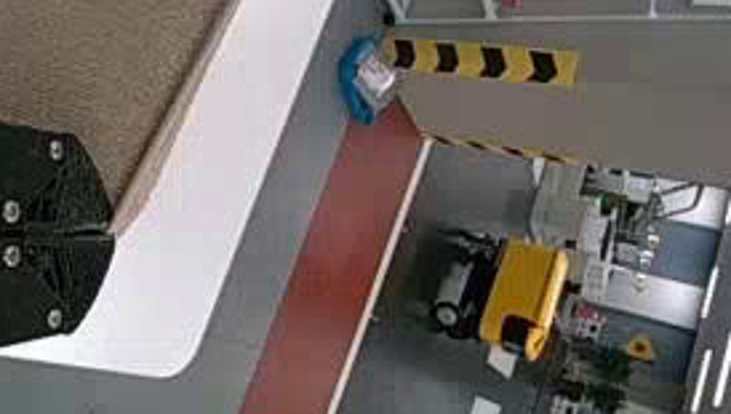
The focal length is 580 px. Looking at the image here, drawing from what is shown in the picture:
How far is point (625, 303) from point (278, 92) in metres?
14.385

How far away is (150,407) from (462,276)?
130.96 inches

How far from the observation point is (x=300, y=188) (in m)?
2.207

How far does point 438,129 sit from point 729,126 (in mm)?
1235

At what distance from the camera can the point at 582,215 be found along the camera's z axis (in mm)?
6788

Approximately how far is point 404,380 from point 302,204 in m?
2.138

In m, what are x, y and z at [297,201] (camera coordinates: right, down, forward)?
(-0.266, -0.019, 2.216)

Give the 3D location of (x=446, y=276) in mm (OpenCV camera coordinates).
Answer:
(583, 514, 4316)

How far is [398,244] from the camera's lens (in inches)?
130.70

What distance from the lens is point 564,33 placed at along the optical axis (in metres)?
2.210

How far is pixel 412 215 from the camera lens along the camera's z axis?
3395mm

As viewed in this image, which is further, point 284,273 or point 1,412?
point 284,273

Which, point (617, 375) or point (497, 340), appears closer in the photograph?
point (497, 340)

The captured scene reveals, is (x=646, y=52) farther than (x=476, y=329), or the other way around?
(x=476, y=329)

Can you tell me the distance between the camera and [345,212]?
2.626m

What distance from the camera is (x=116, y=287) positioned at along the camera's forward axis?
45.6 centimetres

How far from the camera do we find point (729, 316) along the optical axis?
401.79 inches
